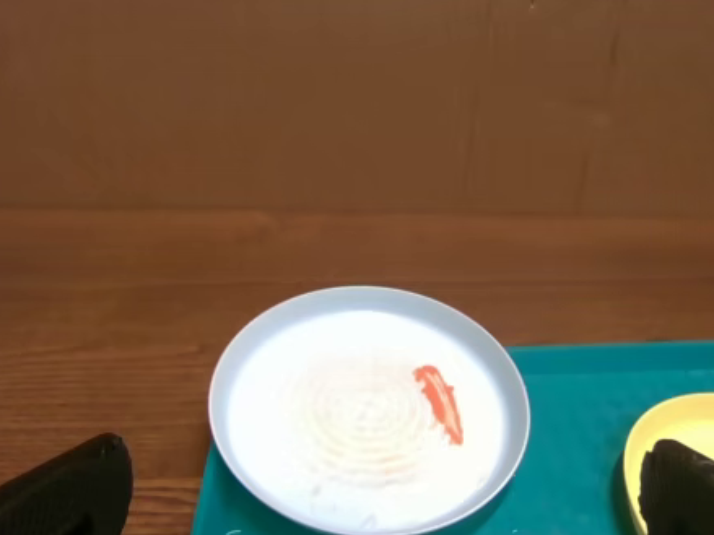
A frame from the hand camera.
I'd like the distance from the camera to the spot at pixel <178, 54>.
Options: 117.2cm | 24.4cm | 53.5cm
53.5cm
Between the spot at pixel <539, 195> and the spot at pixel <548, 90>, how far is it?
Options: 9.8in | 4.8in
4.8in
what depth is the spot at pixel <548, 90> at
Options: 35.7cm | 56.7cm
56.7cm
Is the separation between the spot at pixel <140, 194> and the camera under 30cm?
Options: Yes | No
No
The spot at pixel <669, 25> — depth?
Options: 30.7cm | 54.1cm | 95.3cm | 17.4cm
54.1cm
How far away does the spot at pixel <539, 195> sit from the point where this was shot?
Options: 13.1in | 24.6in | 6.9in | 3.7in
24.6in
